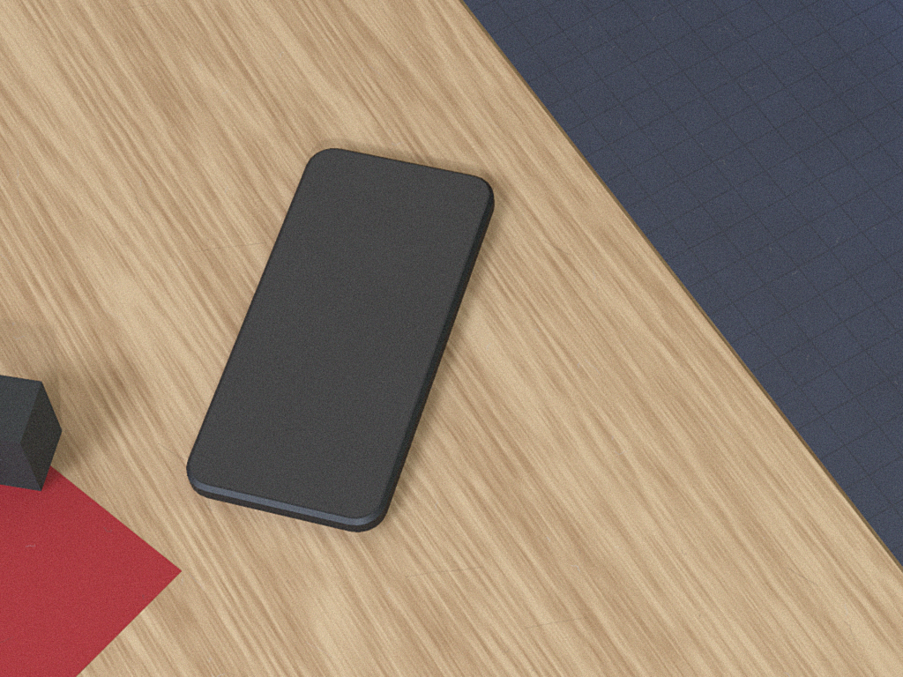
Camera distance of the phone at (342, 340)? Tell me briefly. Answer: Roughly 873 mm from the viewpoint.
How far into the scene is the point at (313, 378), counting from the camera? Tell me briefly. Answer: The depth is 866 mm.
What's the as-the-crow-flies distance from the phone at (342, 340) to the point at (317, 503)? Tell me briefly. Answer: Around 63 mm, point to point.
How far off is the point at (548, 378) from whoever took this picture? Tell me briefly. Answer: Estimated at 869 mm.
